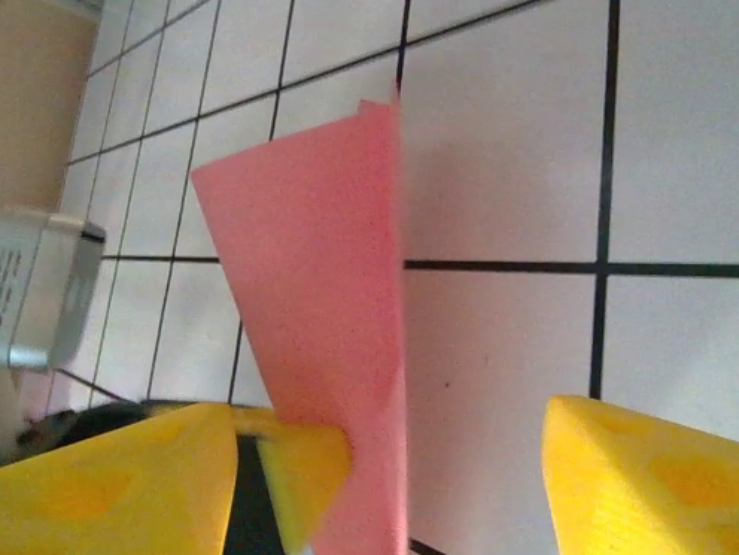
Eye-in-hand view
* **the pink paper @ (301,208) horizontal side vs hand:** left
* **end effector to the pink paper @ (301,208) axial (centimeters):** 9.9
